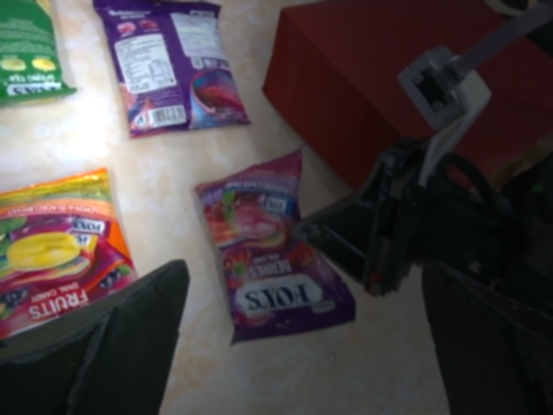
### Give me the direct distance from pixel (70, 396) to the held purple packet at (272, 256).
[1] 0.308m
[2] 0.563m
1

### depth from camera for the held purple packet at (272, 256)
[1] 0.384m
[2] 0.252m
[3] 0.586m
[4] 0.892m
1

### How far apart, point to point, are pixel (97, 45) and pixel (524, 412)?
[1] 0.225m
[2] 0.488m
2

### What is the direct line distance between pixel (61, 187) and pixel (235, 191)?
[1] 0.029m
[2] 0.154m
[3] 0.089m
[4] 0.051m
2

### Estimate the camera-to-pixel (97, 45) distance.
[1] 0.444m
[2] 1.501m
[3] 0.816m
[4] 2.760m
1

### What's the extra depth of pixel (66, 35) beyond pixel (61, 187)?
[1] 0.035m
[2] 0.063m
2

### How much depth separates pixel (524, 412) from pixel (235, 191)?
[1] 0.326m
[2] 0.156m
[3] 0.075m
1

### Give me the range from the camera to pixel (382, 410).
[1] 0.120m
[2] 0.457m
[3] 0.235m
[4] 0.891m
2

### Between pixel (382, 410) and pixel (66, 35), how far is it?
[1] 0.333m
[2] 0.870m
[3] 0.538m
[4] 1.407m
3

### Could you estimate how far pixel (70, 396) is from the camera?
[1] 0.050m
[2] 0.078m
2

